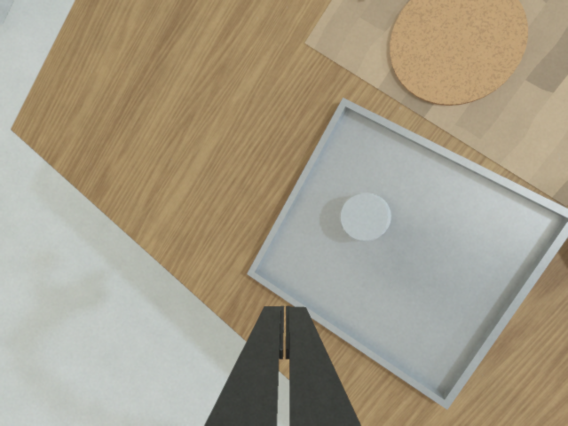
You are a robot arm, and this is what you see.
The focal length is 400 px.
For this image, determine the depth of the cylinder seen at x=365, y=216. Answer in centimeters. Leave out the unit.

32.4

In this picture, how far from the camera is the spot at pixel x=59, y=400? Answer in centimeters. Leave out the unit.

135.8

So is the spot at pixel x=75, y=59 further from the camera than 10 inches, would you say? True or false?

true

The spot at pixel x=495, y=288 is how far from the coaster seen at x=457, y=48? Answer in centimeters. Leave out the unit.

19.6

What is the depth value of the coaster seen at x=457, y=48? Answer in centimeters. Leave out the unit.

32.4

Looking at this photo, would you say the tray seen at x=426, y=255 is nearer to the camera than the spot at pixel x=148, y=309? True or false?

true

